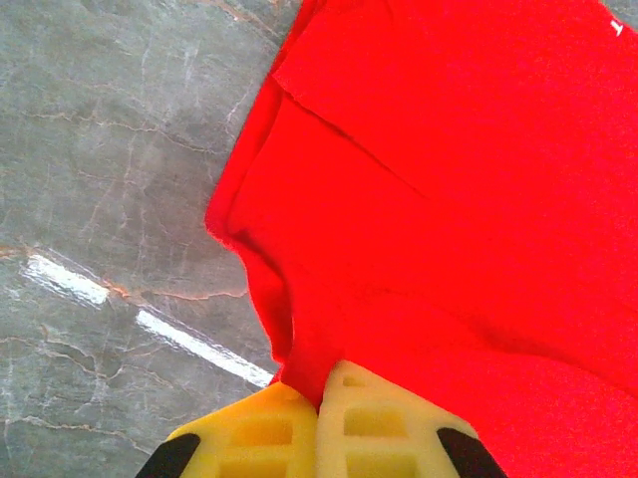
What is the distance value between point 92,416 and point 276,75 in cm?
18.1

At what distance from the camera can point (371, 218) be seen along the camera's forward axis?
7.40 inches

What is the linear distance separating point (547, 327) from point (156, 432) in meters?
0.223

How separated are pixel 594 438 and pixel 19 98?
1.160 ft

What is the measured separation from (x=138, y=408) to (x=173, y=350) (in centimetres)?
3.5

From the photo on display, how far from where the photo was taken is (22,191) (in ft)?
0.509

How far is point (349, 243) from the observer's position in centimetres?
18.7

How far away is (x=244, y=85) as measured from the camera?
16.9cm

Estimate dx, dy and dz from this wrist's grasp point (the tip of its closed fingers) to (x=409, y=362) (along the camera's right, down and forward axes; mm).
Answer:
(48, 29, 109)

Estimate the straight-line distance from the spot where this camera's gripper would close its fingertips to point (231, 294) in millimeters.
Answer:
106

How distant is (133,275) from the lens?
0.175 meters

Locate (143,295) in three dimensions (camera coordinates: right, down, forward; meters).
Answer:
(-0.078, 0.025, 0.178)

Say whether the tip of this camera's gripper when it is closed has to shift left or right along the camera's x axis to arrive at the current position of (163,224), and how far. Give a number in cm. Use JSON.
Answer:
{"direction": "left", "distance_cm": 6.8}

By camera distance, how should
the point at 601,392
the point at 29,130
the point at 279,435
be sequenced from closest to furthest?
the point at 279,435 < the point at 29,130 < the point at 601,392

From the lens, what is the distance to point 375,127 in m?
0.181

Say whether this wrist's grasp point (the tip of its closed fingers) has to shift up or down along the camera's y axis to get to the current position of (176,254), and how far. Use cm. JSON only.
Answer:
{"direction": "up", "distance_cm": 2.8}

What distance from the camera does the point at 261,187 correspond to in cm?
17.6

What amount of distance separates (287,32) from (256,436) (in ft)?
0.523

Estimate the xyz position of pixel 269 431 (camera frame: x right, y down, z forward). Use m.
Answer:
(-0.008, 0.035, 0.072)

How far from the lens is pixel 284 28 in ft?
0.552

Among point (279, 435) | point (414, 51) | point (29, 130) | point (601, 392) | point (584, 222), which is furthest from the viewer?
point (601, 392)

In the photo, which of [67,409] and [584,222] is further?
[584,222]

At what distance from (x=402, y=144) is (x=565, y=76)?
98 mm

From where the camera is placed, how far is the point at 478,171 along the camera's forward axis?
19.6cm

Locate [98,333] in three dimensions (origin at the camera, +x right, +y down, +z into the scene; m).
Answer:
(-0.098, 0.042, 0.177)

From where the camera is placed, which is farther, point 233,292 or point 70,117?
point 233,292

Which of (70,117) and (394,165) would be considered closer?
(70,117)
